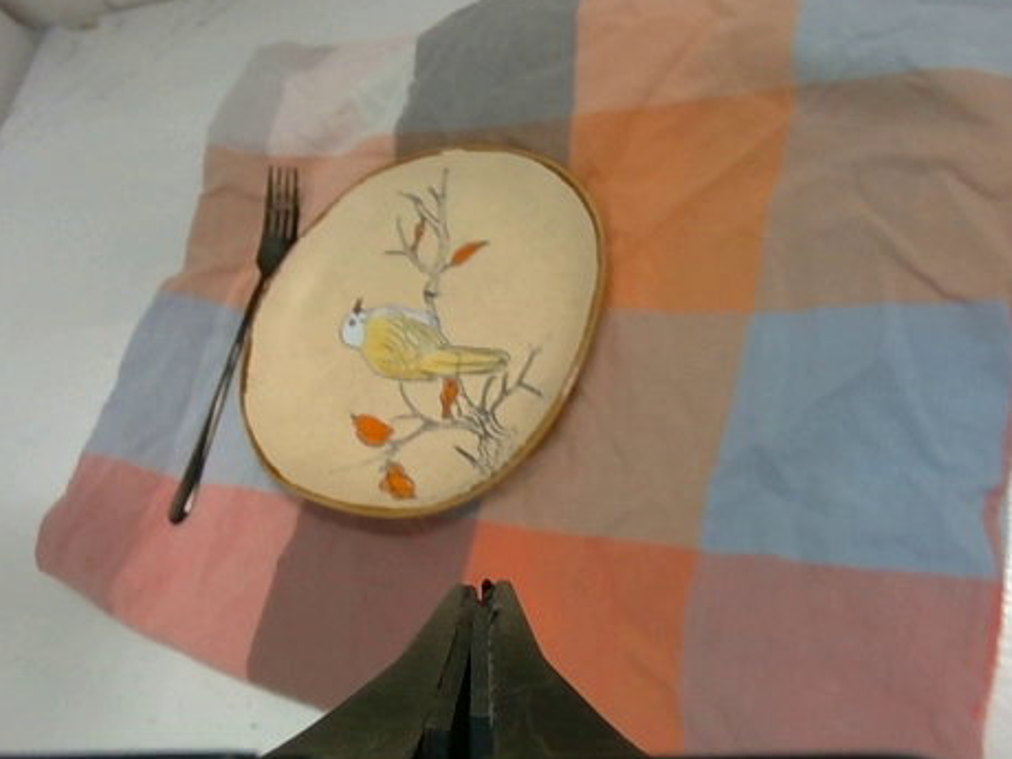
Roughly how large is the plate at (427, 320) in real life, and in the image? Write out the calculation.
Actual size ~ 19.1 cm
Opposite edges: (360, 513), (481, 150)
Apparent size = sqrt((481 - 360)**2 + (513 - 150)**2) = 383 px
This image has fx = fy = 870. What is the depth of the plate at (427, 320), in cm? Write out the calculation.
Distance from the camera = focal length * actual size / apparent size = 870 * 19.1 / 383 = 43.4 cm
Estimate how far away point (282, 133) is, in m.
0.504
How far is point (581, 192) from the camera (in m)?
0.395
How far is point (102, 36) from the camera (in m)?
0.689
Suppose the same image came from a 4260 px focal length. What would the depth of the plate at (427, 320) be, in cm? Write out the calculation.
Distance from the camera = focal length * actual size / apparent size = 4260 * 19.1 / 383 = 212.4 cm
